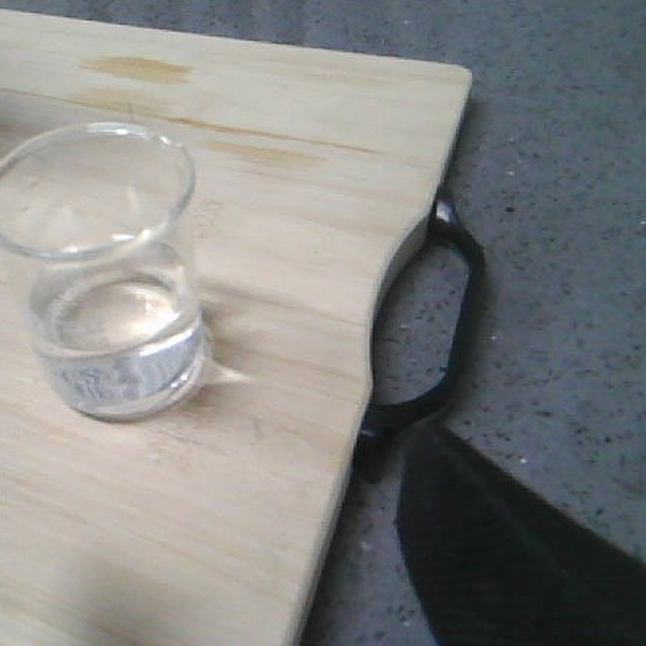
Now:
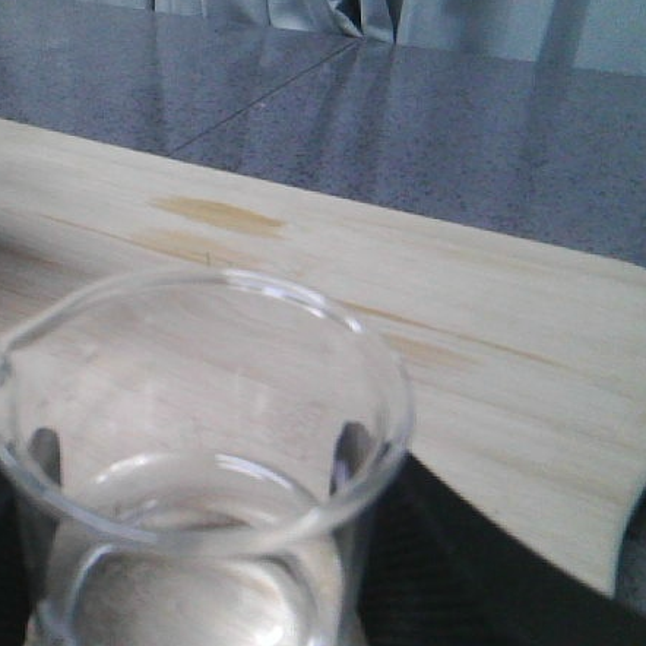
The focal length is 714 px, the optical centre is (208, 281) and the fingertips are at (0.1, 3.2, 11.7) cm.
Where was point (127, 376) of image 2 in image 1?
[58, 195]
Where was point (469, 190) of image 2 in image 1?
[354, 13]
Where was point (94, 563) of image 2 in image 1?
[61, 309]
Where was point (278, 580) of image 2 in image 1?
[163, 296]
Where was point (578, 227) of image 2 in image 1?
[438, 35]
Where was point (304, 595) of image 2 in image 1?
[176, 298]
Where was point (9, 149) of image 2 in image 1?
out of view
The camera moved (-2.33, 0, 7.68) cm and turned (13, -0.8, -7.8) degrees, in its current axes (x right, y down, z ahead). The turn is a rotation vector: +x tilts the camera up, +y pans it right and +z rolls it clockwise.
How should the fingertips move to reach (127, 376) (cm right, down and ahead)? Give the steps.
Match in image 1: (58, 195)
Lens distortion: small
Without the rotation = (58, 195) rotated by (-13, 0.8, 7.8) degrees = (71, 338)
Shift in x = 71 − 127 = -56 px
Pixels from centre = 71 − 208 = -137 px
Depth = (focal length × move right − pixels from centre × move ahead) ÷ shift = (714 × (-2.33) − (-137) × 7.68) ÷ (-56) = (-1663.62 − (-1052.16)) ÷ (-56) = -611.46 ÷ (-56) = 10.9 cm
Right of the camera = (x − centre x) × depth ÷ focal length = (127 − 208) × 10.9 ÷ 714 = -1.2 cm
Down from the camera = (y − centre y) × depth ÷ focal length = (376 − 281) × 10.9 ÷ 714 = 1.5 cm
From the fingertips = (right, down, depth) − fingertips = (-1.2, 1.5, 10.9) − (0.1, 3.2, 11.7) = (-1.3, -1.7, -0.8) cm
Would the fingertips close on that exact spot? no
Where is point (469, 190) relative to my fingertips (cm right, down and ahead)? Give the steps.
Match in image 1: (354, 13)
Lens distortion: small
Without the rotation = (354, 13) rotated by (-13, 0.8, 7.8) degrees = (379, 206)
Shift in x = 379 − 469 = -90 px
Pixels from centre = 379 − 208 = 171 px
Depth = (focal length × move right − pixels from centre × move ahead) ÷ shift = (714 × (-2.33) − 171 × 7.68) ÷ (-90) = (-1663.62 − 1313.28) ÷ (-90) = -2976.9 ÷ (-90) = 33.1 cm
Right of the camera = (x − centre x) × depth ÷ focal length = (469 − 208) × 33.1 ÷ 714 = 12.1 cm
Down from the camera = (y − centre y) × depth ÷ focal length = (190 − 281) × 33.1 ÷ 714 = -4.2 cm
From the fingertips = (right, down, depth) − fingertips = (12.1, -4.2, 33.1) − (0.1, 3.2, 11.7) = (12.0, -7.4, 21.4) cm
Would the fingertips close on that exact spot? no
